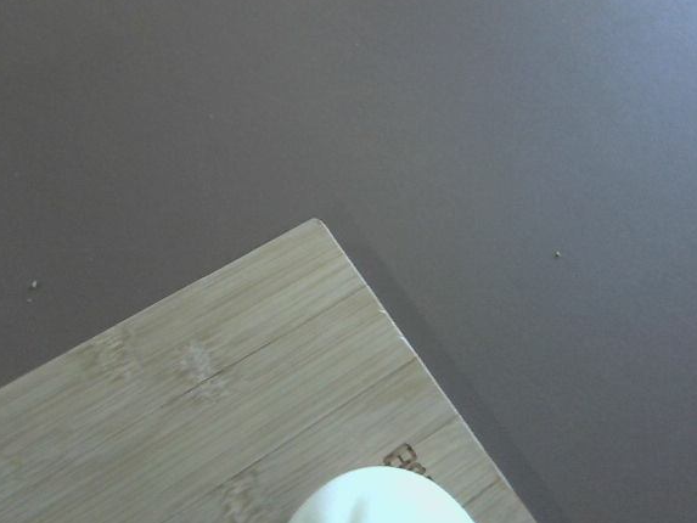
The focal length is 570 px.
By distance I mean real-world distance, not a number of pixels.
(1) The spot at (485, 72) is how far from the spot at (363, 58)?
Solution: 5.8 centimeters
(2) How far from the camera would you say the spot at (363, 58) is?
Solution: 26.3 centimeters
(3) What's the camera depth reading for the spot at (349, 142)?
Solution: 24.4 centimeters
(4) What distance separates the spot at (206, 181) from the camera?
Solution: 23.4 centimeters
